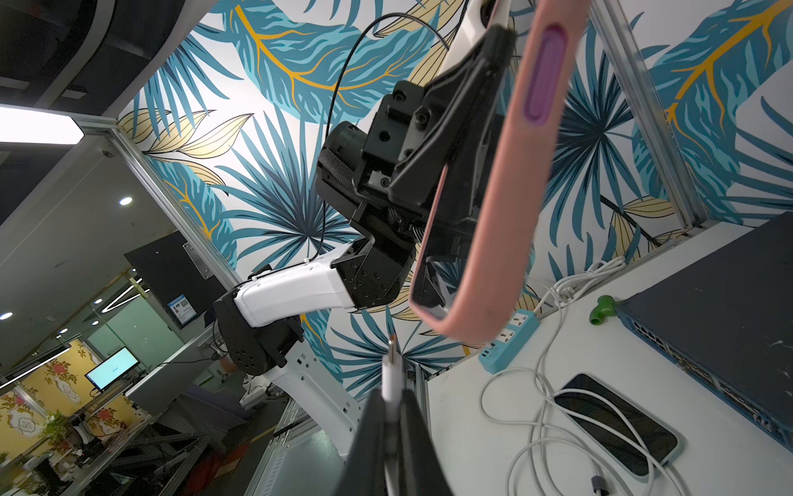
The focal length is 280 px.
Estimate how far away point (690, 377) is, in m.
0.39
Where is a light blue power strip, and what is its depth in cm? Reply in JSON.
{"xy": [502, 348], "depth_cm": 60.7}
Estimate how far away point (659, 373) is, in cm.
41.9
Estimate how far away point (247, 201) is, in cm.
70.3
